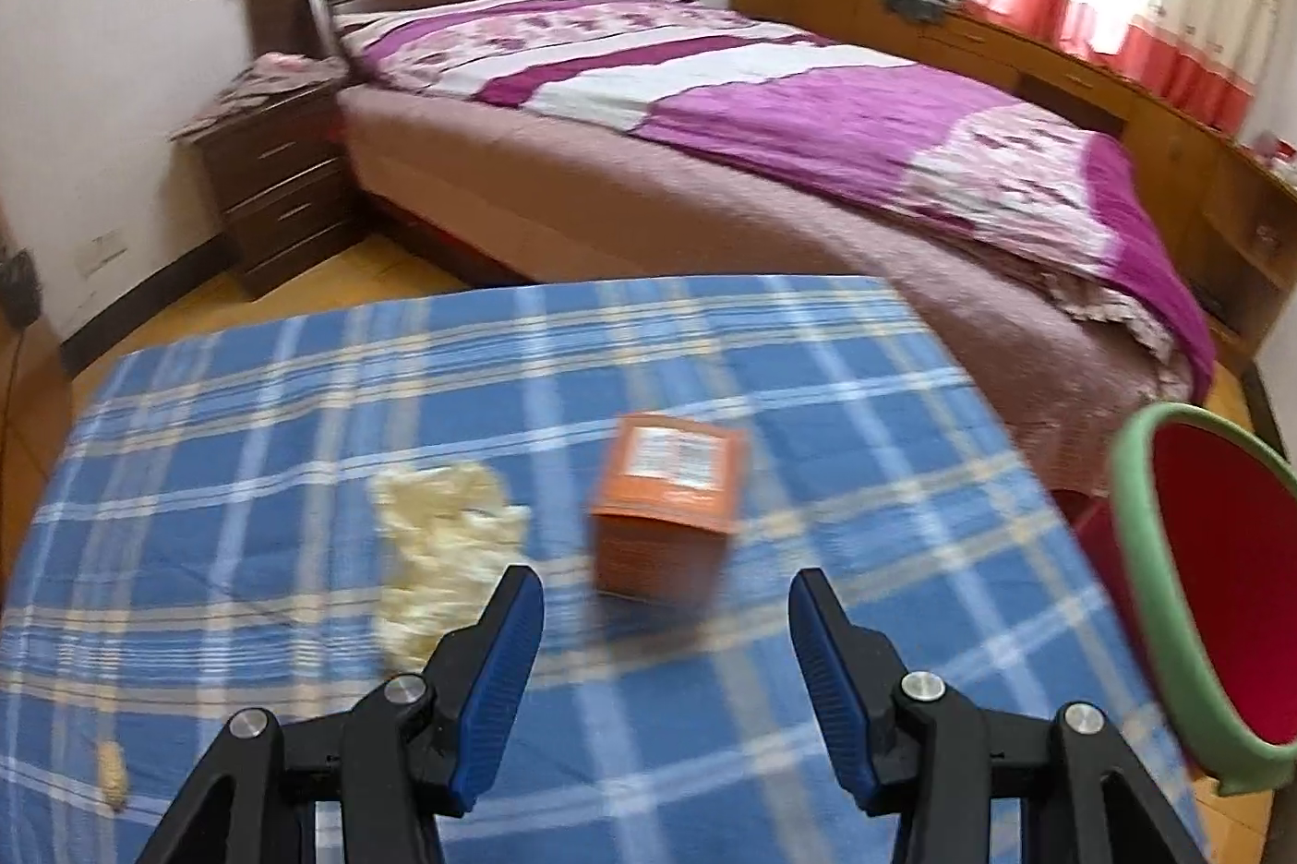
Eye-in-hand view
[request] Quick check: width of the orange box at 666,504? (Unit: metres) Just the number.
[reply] 0.043
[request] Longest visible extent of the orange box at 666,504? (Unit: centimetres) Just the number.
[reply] 6.4
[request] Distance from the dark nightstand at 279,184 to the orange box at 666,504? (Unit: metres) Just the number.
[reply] 1.589
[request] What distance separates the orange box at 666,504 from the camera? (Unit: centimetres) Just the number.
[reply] 16.6
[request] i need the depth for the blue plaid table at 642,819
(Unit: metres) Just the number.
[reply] 0.145
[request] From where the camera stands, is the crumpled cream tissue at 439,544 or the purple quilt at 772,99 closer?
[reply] crumpled cream tissue
